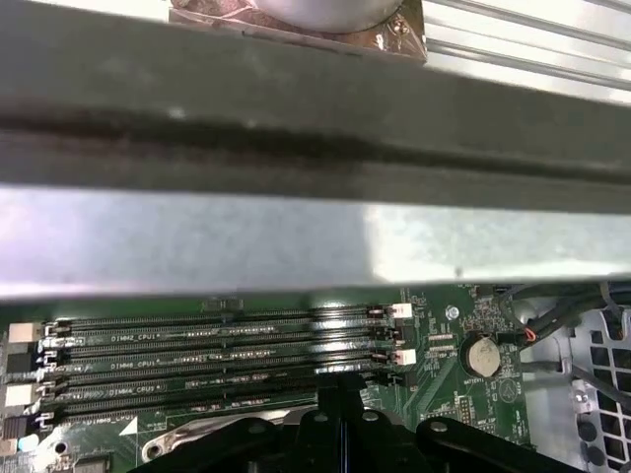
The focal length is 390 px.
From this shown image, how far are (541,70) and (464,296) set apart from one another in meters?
0.205

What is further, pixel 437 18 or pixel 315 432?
pixel 437 18

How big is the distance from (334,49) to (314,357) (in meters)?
0.179

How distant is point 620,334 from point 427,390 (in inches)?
5.02

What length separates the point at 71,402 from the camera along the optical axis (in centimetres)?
14.4

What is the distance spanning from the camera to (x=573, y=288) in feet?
0.829

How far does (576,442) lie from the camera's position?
237 mm

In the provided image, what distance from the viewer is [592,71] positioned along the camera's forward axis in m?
0.315

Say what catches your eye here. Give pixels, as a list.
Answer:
- grey case wall (315, 227)

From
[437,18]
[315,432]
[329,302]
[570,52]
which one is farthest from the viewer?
[570,52]

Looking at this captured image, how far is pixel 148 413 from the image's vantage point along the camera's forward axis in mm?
154

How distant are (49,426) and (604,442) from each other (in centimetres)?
28.9

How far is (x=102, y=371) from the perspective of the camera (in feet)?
0.490

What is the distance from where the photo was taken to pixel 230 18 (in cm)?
21.1

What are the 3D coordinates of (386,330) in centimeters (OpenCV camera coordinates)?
(3.4, 4.2, 18.2)

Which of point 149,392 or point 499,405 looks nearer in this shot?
point 149,392

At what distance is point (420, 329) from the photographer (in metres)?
0.199

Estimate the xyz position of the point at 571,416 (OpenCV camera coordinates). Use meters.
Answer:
(0.159, 0.108, 0.239)
